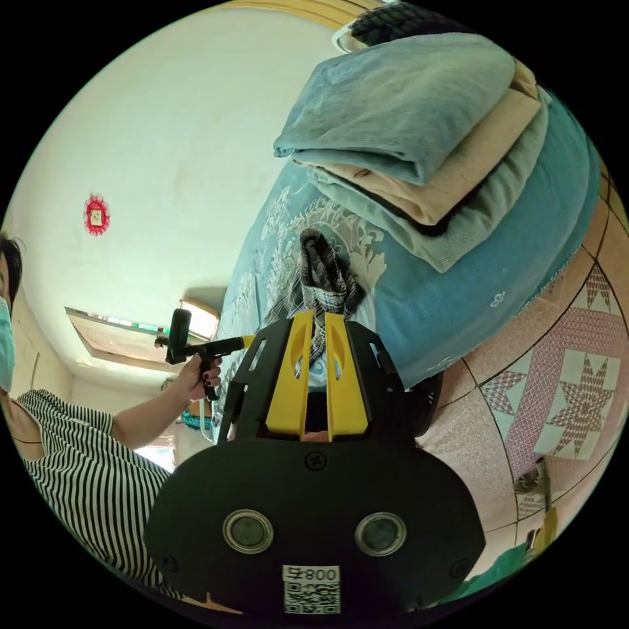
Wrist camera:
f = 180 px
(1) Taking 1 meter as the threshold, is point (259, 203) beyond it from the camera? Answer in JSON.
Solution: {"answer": false}
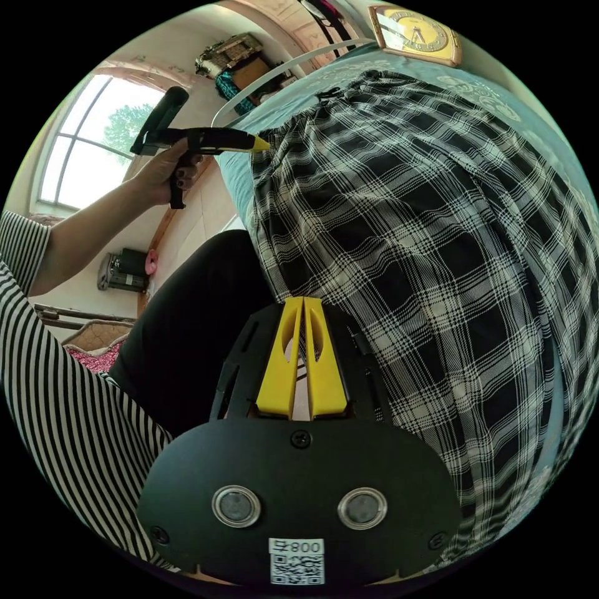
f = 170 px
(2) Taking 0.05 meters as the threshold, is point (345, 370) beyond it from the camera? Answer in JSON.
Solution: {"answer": true}
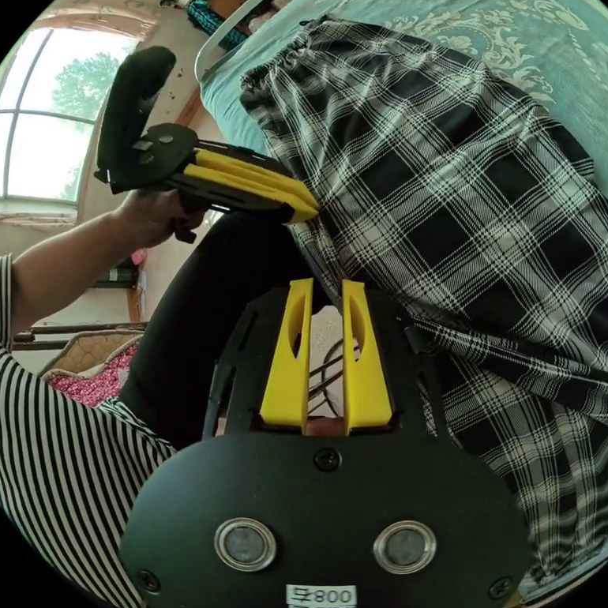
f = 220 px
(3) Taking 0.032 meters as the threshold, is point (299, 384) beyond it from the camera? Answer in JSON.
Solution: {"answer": true}
